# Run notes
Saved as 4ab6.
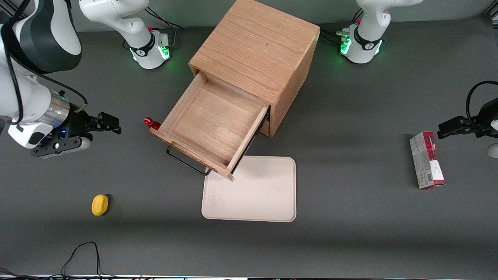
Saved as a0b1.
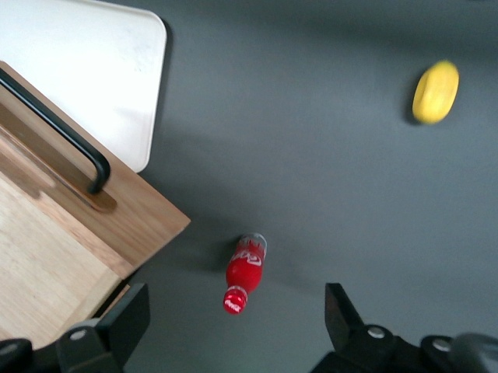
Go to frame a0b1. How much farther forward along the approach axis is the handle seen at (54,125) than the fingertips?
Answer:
Around 10.1 centimeters
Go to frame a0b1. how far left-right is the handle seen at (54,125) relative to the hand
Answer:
15.3 centimeters left
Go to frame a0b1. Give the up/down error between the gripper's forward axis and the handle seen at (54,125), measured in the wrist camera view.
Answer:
9.2 centimeters up
